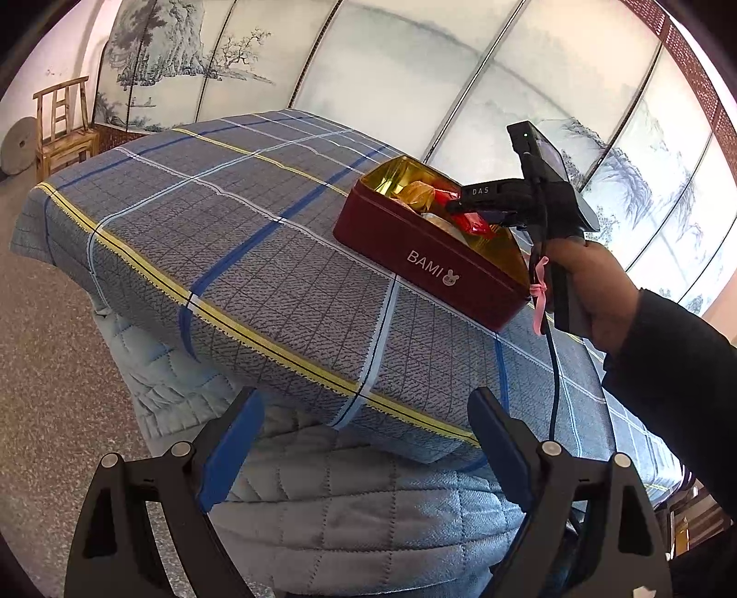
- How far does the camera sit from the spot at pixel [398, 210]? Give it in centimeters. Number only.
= 19.8
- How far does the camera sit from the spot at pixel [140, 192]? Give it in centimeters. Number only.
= 16.3
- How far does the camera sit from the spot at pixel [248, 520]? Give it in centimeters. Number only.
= 20.0
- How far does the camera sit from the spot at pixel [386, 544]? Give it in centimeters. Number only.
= 14.5
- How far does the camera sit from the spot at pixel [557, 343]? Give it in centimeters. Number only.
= 29.0
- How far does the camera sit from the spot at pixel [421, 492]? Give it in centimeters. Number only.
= 17.3
